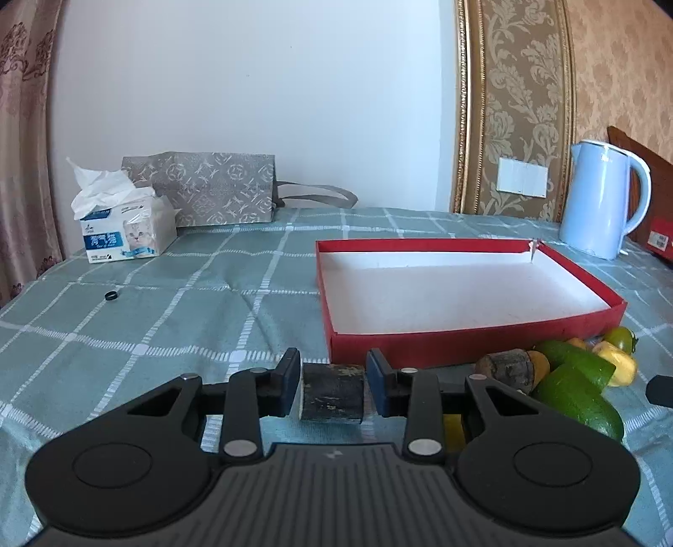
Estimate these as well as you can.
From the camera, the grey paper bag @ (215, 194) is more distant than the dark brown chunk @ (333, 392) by 35.3 centimeters.
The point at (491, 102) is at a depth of 62.8 centimeters.
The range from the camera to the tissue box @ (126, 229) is 36.5 centimeters.
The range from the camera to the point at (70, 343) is 21.2 centimeters.
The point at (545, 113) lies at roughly 63.4 centimeters from the camera.
